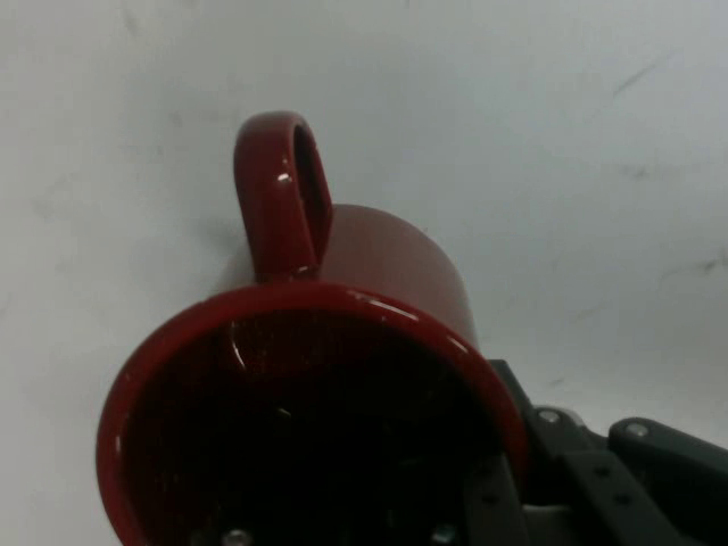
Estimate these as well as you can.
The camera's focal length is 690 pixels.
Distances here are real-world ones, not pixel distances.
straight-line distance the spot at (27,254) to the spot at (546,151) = 0.230 m
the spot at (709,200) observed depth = 0.272 m
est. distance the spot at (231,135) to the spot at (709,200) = 0.194 m
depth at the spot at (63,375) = 0.324 m
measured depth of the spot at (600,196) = 0.277 m
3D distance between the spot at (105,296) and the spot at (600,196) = 0.218 m
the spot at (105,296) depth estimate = 0.312 m
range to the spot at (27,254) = 0.312 m
